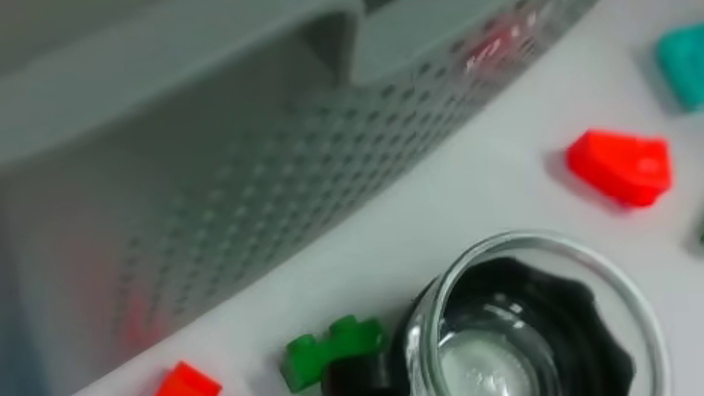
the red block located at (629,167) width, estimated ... 2.3cm.
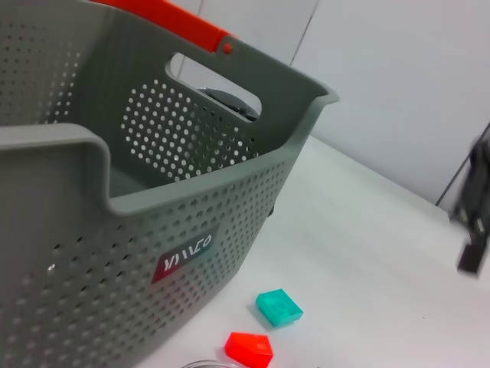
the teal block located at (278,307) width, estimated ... 3.5cm.
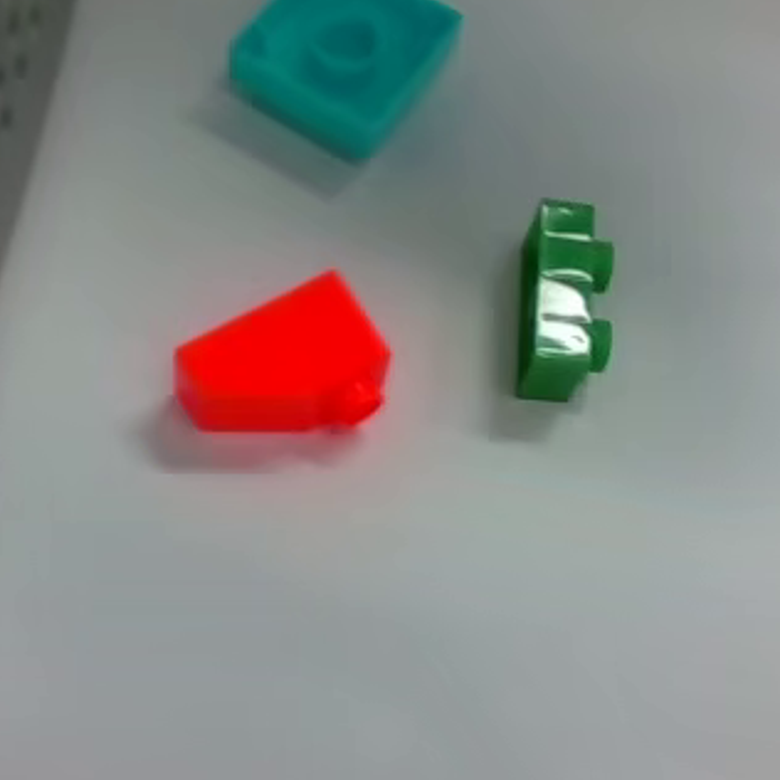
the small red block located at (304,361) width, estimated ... 2.2cm.
